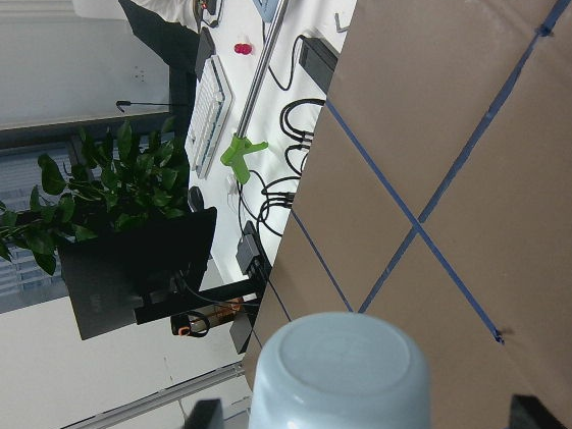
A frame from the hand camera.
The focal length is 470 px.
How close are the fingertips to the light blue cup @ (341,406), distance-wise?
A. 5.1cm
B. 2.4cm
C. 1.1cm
B.
